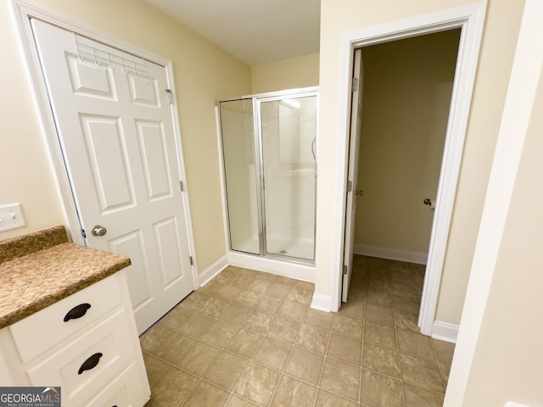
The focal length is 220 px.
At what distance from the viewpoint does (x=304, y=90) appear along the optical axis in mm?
2006

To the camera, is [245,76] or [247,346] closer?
[247,346]

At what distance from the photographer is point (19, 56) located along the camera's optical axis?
1053mm

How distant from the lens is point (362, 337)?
1.62 metres

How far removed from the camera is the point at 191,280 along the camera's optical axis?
217cm

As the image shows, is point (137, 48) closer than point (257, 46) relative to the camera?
Yes

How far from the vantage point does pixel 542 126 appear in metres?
0.47

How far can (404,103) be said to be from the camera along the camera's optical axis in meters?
2.33

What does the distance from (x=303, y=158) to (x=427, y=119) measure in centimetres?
133

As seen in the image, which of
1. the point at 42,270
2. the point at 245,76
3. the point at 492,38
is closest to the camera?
the point at 42,270

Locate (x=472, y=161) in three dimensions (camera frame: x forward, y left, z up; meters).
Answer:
(1.32, -1.18, 0.25)

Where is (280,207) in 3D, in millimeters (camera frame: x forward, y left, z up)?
(2994, -119, -51)

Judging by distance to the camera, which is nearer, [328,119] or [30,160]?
[30,160]

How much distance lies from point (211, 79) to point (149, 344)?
235 centimetres

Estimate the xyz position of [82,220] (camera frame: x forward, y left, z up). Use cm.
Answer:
(131, 110, -10)

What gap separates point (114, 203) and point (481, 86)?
229 centimetres

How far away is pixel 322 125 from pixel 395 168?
1394 millimetres

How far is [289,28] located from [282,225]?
212 centimetres

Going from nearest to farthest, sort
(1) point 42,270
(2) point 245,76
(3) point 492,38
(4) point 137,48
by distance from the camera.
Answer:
(1) point 42,270, (3) point 492,38, (4) point 137,48, (2) point 245,76

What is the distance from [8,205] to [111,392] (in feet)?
3.23

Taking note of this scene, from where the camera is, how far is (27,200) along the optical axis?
3.65ft

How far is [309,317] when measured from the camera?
1.83 metres

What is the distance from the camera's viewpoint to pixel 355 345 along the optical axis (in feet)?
5.12
